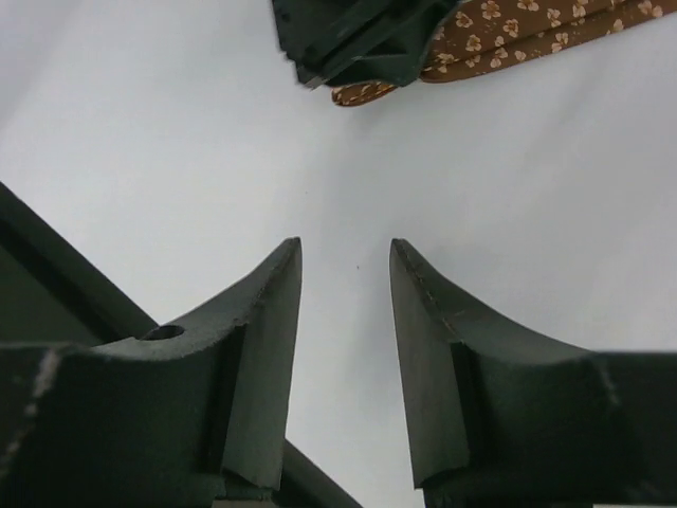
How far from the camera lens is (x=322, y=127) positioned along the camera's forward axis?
0.277m

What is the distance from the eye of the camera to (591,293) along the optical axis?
0.714 feet

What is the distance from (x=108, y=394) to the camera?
0.125 feet

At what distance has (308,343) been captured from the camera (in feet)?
0.807

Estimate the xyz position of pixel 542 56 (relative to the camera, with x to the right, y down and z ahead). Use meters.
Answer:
(0.123, -0.124, 0.254)

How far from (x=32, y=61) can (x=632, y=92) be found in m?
0.462

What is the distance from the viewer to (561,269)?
224 millimetres

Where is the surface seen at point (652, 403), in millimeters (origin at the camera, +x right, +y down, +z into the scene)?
(24, 11, 31)

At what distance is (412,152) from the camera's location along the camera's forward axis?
25.7 cm

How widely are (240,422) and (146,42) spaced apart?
35.9 centimetres

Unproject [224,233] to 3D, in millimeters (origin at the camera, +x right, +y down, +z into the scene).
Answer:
(-79, -16, 276)

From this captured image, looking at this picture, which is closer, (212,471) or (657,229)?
(212,471)

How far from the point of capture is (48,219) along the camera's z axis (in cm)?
31.3

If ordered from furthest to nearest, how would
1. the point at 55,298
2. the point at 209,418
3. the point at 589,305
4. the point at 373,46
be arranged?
the point at 55,298, the point at 589,305, the point at 373,46, the point at 209,418

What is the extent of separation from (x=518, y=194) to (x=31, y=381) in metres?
0.244

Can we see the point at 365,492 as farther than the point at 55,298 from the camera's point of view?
No

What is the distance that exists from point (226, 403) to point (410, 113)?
237 millimetres

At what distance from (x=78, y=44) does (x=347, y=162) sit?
0.894 ft

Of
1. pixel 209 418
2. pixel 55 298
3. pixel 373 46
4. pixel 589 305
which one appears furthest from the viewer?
pixel 55 298

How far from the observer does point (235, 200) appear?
280mm

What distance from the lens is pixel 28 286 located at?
0.298m

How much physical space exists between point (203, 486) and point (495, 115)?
252 millimetres
